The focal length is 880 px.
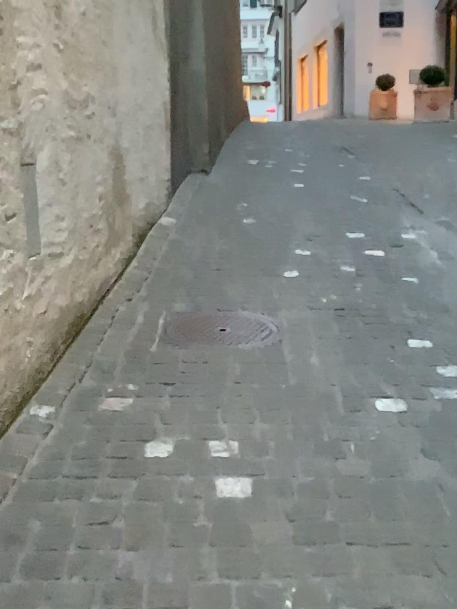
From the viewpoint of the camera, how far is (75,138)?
3406 mm

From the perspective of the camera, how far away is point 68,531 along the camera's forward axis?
6.89ft

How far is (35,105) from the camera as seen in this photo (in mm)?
2858

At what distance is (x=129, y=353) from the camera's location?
10.7ft

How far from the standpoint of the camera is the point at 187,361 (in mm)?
3177

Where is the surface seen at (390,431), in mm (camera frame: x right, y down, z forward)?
(488, 385, 2626)

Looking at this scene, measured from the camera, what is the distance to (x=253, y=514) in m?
2.17

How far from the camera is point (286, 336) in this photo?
3.44 metres

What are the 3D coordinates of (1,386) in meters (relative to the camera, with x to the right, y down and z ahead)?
(-0.63, 0.23, 2.50)

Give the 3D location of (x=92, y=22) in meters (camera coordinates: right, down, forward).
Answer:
(-0.58, -1.20, 3.76)

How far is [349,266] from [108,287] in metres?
1.24

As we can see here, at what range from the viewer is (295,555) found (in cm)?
200

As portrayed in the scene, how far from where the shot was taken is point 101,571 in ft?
6.37

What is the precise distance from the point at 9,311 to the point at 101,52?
175 centimetres
